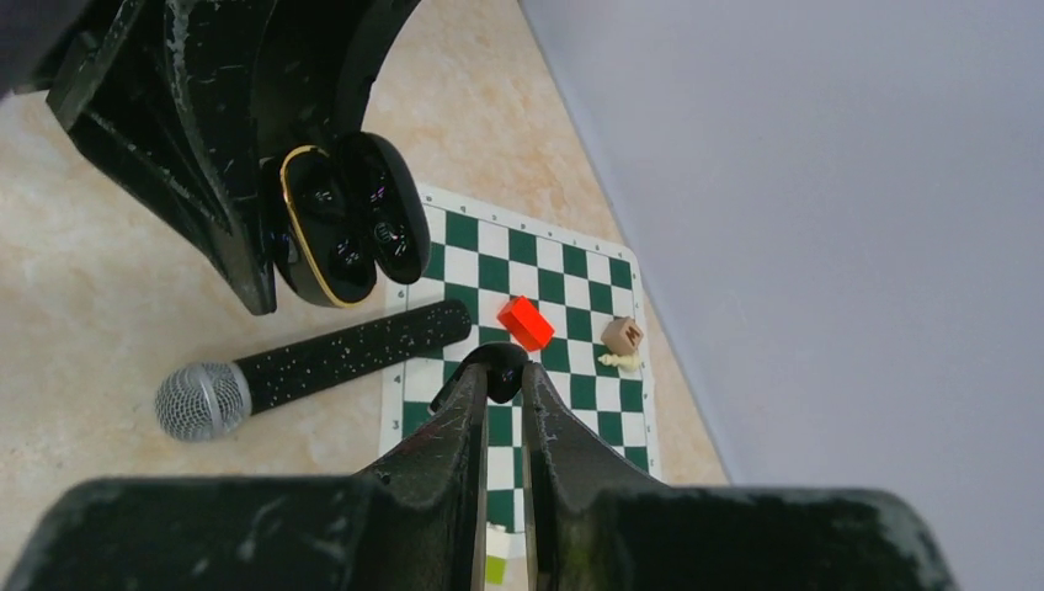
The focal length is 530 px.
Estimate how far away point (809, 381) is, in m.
0.597
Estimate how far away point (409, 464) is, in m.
0.079
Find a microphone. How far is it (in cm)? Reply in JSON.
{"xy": [212, 394], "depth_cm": 31.6}
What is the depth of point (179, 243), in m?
0.372
